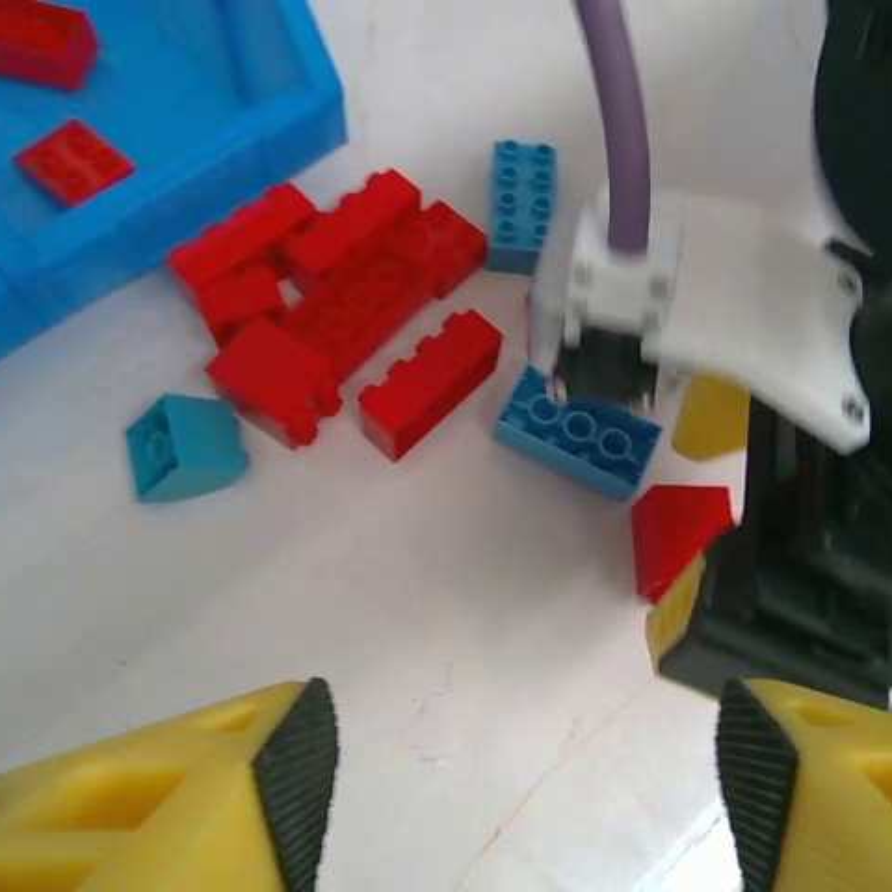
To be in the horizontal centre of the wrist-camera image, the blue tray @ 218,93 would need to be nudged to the right.
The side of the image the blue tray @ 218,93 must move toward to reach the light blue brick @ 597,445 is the right.
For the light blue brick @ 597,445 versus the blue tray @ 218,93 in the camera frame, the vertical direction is down.
